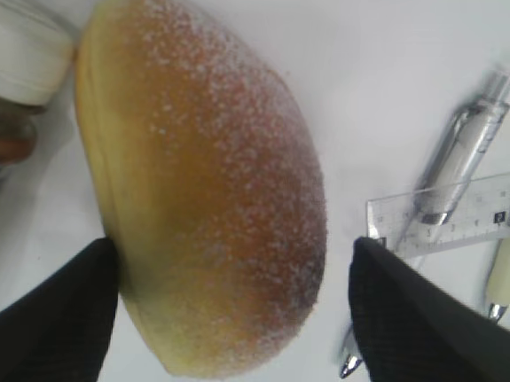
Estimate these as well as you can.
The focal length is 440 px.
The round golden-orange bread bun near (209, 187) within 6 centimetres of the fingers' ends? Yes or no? Yes.
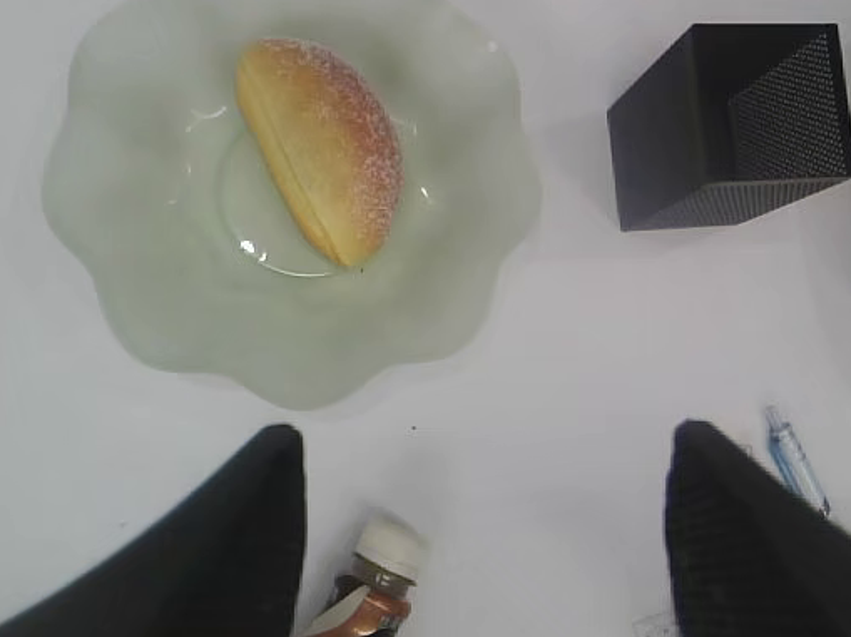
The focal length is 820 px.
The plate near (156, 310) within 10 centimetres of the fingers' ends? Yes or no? No.
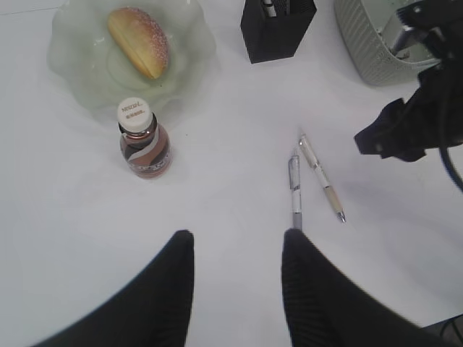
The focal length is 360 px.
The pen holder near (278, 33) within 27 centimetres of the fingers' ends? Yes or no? No.
